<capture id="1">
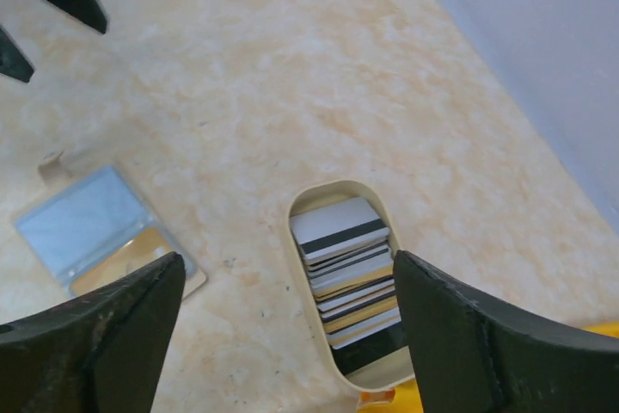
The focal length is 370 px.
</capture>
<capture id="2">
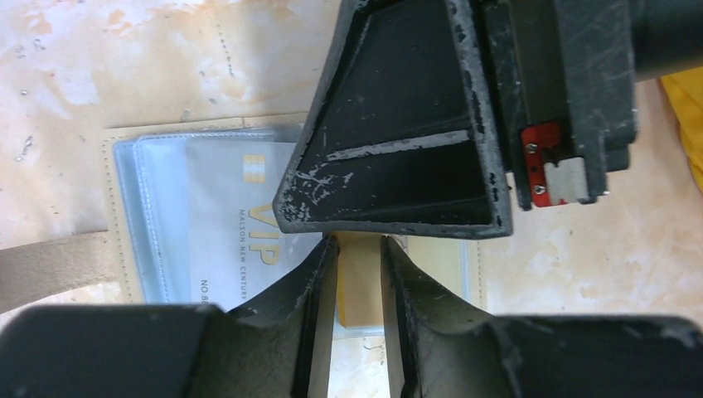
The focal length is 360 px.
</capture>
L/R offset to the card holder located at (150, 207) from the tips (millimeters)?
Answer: left by 82
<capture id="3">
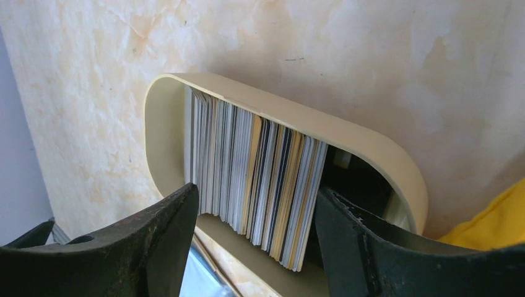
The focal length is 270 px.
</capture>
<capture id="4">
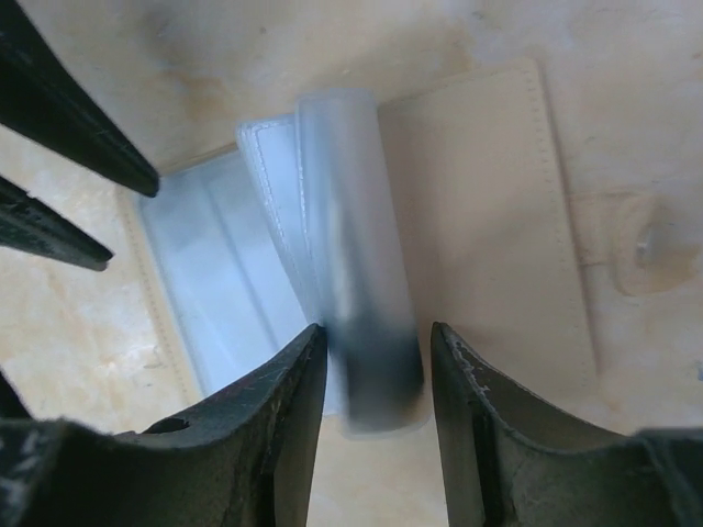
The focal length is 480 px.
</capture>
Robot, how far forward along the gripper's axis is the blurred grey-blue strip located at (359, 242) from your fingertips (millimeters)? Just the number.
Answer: 12
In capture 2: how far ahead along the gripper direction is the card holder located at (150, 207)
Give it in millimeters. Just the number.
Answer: 7
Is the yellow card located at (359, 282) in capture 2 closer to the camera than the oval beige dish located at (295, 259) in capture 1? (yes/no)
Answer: yes
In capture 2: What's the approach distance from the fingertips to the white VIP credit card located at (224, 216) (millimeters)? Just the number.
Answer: 7
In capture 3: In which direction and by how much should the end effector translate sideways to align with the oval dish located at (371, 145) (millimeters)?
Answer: right by 50
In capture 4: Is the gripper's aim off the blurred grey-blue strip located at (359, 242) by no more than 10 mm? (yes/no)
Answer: no
